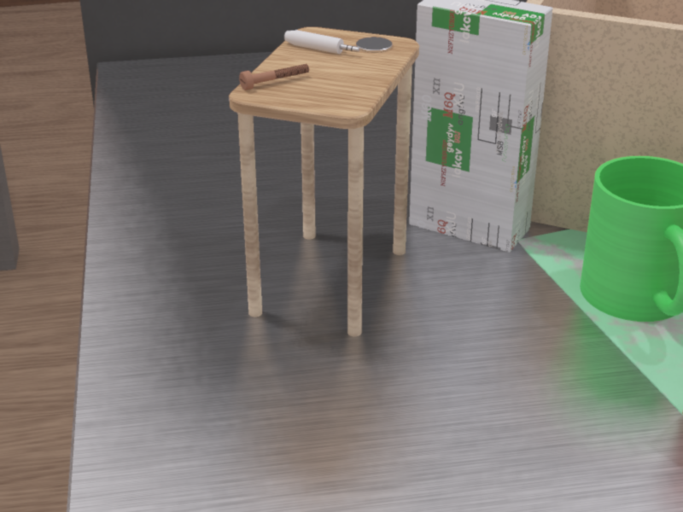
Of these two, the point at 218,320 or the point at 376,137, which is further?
the point at 376,137

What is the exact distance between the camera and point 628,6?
3.303ft

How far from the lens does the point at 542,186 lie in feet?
2.788

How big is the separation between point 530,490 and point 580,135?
30.5 centimetres

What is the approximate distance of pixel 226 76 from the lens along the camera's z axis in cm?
111.9

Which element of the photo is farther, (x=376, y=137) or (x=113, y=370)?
(x=376, y=137)

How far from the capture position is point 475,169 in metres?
0.811

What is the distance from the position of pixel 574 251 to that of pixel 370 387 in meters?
0.225

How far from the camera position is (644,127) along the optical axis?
2.606 ft

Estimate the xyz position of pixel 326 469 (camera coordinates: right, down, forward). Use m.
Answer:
(-0.009, 0.122, 0.631)

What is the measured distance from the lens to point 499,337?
2.426ft

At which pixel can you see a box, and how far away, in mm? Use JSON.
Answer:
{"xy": [477, 118], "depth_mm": 790}

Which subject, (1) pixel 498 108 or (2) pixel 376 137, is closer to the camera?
(1) pixel 498 108

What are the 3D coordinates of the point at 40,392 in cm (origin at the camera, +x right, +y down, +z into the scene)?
(-58.1, 26.5, 213.3)

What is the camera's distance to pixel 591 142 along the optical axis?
816mm

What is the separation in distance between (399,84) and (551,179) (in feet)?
0.526

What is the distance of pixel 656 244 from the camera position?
0.720 metres

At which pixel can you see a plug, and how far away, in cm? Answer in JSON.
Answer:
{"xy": [318, 42], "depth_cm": 73.0}

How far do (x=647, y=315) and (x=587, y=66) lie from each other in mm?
183
